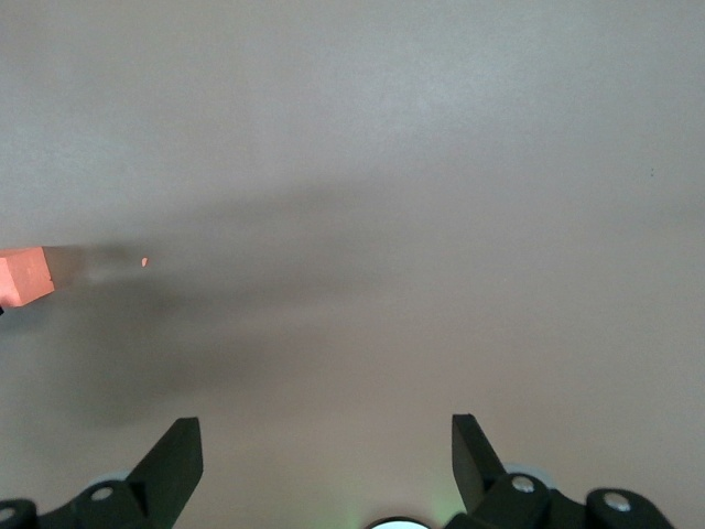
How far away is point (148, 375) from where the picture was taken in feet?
2.00

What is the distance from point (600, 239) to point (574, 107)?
169mm

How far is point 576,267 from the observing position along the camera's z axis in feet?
1.81

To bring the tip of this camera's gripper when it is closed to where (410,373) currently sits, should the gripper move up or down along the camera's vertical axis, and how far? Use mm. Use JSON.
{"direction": "down", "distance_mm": 91}

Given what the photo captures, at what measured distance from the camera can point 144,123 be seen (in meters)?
0.51

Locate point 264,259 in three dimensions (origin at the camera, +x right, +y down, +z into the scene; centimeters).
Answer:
(-11.8, -0.9, 55.5)

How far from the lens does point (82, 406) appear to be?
2.055ft

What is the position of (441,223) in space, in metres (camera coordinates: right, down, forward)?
(0.108, -0.054, 0.538)

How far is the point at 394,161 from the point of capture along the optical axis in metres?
0.52

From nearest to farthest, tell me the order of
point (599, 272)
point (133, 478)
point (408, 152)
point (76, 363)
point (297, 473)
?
1. point (133, 478)
2. point (408, 152)
3. point (599, 272)
4. point (76, 363)
5. point (297, 473)

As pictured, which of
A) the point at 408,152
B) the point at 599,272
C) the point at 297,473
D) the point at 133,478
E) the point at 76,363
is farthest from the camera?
the point at 297,473

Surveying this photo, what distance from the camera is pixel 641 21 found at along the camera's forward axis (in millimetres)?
468

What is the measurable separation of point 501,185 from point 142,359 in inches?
21.28

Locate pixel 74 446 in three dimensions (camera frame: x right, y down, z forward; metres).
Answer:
(-0.432, 0.278, 0.649)

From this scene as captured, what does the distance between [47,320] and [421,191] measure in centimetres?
53.8

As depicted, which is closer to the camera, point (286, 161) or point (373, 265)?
point (286, 161)

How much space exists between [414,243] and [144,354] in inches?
16.04

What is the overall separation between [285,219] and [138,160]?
0.19 meters

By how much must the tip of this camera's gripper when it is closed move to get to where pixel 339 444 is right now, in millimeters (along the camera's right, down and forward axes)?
(-13, 209, 476)

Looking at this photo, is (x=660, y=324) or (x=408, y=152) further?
(x=660, y=324)

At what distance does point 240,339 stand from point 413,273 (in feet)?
0.83

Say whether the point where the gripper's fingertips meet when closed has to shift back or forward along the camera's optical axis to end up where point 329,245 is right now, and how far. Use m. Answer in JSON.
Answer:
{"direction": "forward", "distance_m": 0.385}

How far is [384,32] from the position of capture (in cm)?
47.5

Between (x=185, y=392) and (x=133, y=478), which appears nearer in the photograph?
(x=133, y=478)

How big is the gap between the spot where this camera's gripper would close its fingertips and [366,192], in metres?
0.40

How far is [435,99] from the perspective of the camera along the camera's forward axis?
49.5 centimetres

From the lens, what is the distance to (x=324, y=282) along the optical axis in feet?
1.85
